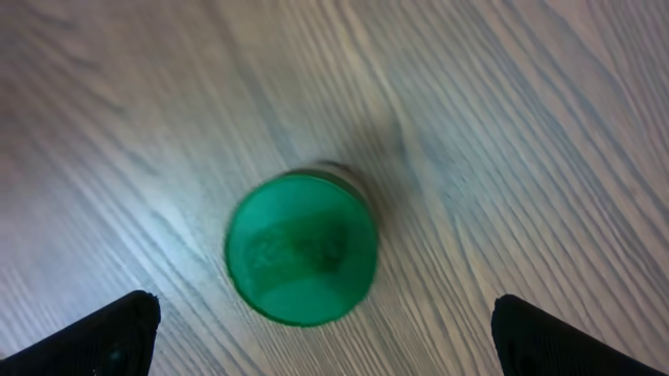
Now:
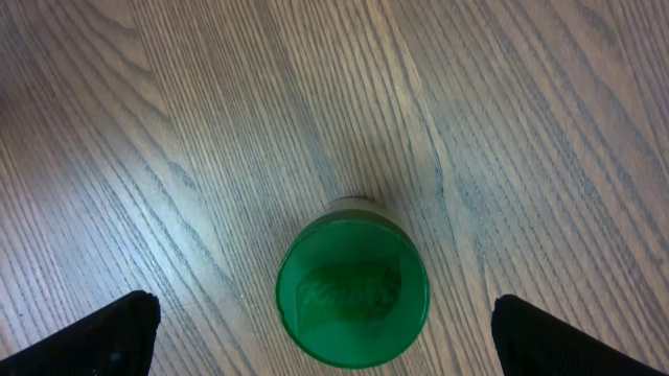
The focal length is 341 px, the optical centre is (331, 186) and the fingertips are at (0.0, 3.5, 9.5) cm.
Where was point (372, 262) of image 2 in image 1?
[315, 217]
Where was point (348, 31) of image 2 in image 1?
out of view
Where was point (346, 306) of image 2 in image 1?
[296, 264]
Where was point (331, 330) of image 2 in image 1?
[287, 291]
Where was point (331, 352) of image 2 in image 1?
[289, 313]
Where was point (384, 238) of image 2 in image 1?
[324, 191]
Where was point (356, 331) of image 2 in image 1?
[311, 288]
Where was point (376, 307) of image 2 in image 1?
[326, 262]
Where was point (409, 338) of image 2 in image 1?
[363, 289]
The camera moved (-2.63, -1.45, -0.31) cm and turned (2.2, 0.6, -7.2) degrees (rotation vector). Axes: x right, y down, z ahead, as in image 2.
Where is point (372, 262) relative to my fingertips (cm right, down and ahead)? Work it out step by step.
In image 1: (315, 217)
Lens distortion: small
Without the rotation = (315, 217) rotated by (-2.2, -0.6, 7.2) degrees = (307, 228)
Parallax in x = 307 − 372 = -65 px
Pixels from centre = 307 − 331 = -24 px
Depth = (focal length × move right − pixels from centre × move ahead) / parallax = (341 × (-2.63) − (-24) × (-0.31)) / (-65) = (-896.83 − 7.44) / (-65) = -904.27 / (-65) = 13.9 cm
Right of the camera = (x − centre x) × depth / focal length = (372 − 331) × 13.9 / 341 = 1.7 cm
Down from the camera = (y − centre y) × depth / focal length = (262 − 186) × 13.9 / 341 = 3.1 cm
From the fingertips = (right, down, depth) − fingertips = (1.7, 3.1, 13.9) − (0.0, 3.5, 9.5) = (1.7, -0.4, 4.4) cm
Between the fingers? no
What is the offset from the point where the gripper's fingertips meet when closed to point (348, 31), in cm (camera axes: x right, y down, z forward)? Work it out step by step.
In image 1: out of view, so can't triangulate
Depth ≈ 21.8 cm
Right of the camera = (x − centre x) × depth / focal length = (348 − 331) × 21.8 / 341 = 1.1 cm
Down from the camera = (y − centre y) × depth / focal length = (31 − 186) × 21.8 / 341 = -9.9 cm
From the fingertips = (right, down, depth) − fingertips = (1.1, -9.9, 21.8) − (0.0, 3.5, 9.5) = (1.1, -13.4, 12.3) cm
Between the fingers? no
